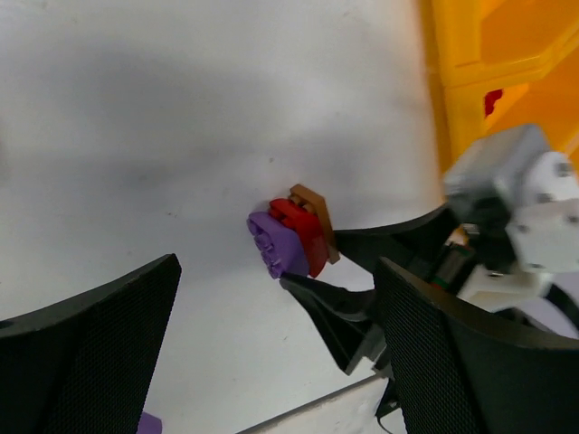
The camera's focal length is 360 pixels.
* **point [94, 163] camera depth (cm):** 18.8
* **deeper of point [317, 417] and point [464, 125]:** point [317, 417]
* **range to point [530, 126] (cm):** 13.2
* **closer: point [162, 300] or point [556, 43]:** point [162, 300]
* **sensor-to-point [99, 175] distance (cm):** 19.2
